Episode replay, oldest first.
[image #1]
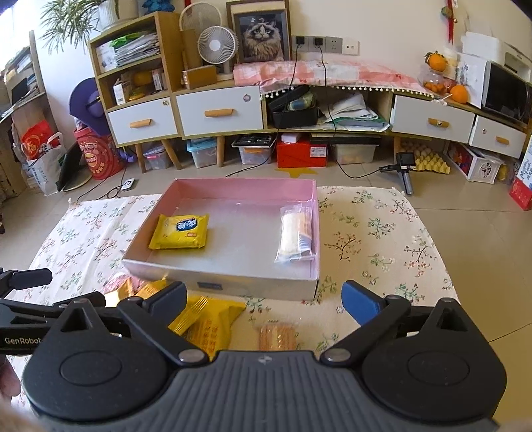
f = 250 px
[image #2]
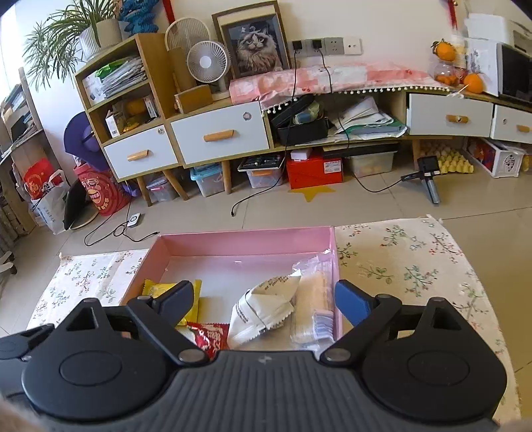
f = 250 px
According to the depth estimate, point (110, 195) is 119.0 cm from the camera.
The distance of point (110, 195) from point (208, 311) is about 123.5 cm.
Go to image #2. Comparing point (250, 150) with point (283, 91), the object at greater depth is point (250, 150).
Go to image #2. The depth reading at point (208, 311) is 28.5 cm.
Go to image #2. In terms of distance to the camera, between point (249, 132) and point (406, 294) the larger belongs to point (249, 132).
